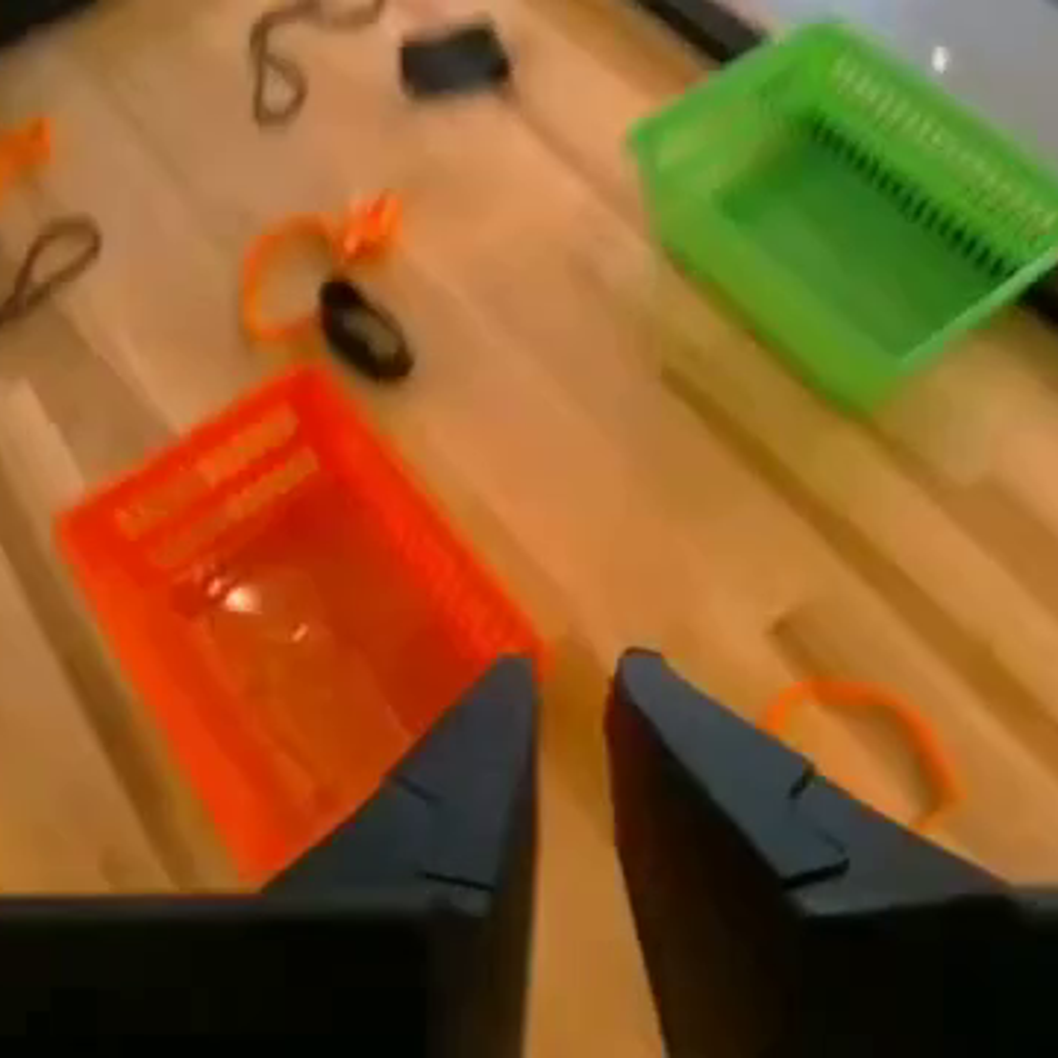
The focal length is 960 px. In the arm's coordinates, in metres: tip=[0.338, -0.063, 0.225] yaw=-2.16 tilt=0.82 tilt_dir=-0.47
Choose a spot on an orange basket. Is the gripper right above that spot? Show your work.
Orange basket: at (307, 615)
Spot straight below the gripper: (610, 892)
Gap right in the picture ≈ -0.112 m
Gap up in the picture ≈ 0.101 m
Picture right, in the arm's axes = (cos(yaw), sin(yaw)) = (cos(-2.16), sin(-2.16)) = (-0.556, -0.831)
Picture up, in the arm's axes = (-sin(yaw), cos(yaw)) = (0.831, -0.556)
Move = gap right × picture right + gap up × picture up = -0.112 × (-0.556, -0.831) + 0.101 × (0.831, -0.556) = (0.146, 0.037) m
New position = tip + move = (0.338, -0.063) + (0.146, 0.037) = (0.484, -0.026) m
Distance to move = √(0.146² + 0.037²) = 0.151 m
Lined up (within 0.02 m)? 0.151 ≥ 0.02, so no
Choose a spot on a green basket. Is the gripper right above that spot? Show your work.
Green basket: at (856, 207)
Spot straight below the gripper: (610, 892)
Gap right in the picture ≈ 0.123 m
Gap up in the picture ≈ 0.284 m
Picture right, in the arm's axes = (cos(yaw), sin(yaw)) = (cos(-2.16), sin(-2.16)) = (-0.556, -0.831)
Picture up, in the arm's axes = (-sin(yaw), cos(yaw)) = (0.831, -0.556)
Move = gap right × picture right + gap up × picture up = 0.123 × (-0.556, -0.831) + 0.284 × (0.831, -0.556) = (0.168, -0.260) m
New position = tip + move = (0.338, -0.063) + (0.168, -0.260) = (0.506, -0.323) m
Distance to move = √(0.168² + (-0.260)²) = 0.310 m
Lined up (within 0.02 m)? 0.310 ≥ 0.02, so no
